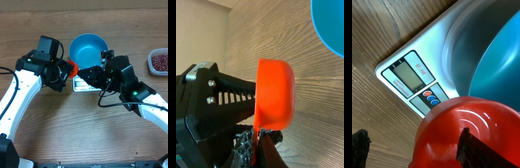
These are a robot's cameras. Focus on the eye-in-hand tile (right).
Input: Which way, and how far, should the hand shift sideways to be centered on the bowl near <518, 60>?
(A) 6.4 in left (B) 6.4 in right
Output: B
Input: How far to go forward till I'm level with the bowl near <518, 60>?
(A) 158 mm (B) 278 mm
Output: A
